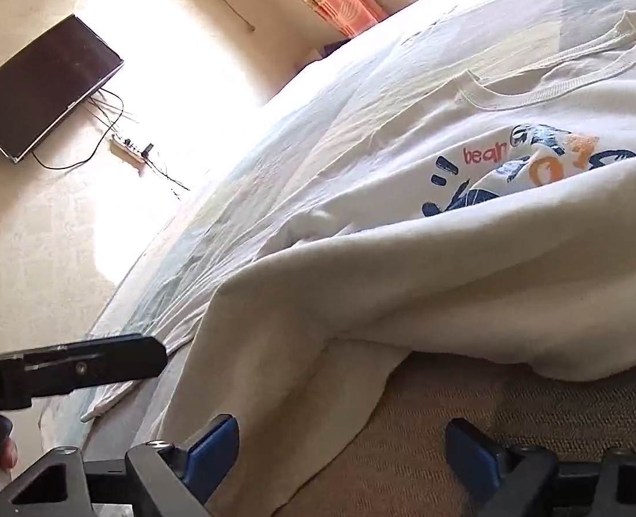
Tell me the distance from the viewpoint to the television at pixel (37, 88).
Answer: 59.9 in
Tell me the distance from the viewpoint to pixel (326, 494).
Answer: 6.1 in
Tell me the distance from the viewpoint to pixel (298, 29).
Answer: 101.1 in
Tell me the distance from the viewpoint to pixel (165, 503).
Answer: 2.5 in
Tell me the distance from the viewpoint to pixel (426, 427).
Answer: 5.7 in
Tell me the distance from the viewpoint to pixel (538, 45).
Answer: 12.1 in
